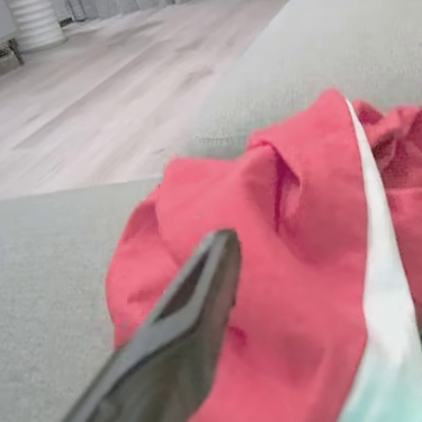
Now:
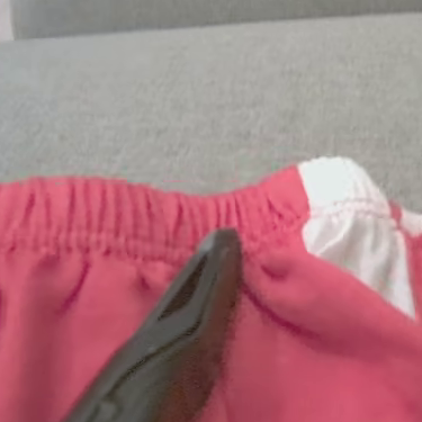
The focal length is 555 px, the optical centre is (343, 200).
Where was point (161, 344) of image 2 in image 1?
on the gripper
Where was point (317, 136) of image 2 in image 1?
hidden
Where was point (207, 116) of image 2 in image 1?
hidden
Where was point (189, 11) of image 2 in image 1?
hidden
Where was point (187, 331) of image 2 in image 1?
on the gripper
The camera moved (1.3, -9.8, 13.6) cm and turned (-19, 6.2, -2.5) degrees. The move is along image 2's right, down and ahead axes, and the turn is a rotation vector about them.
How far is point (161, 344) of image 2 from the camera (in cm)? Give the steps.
In image 1: it moves with the camera, so can't triangulate
Depth ≈ 8.0 cm
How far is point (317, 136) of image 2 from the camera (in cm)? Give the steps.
In image 1: hidden, so can't triangulate
Depth ≈ 17.4 cm
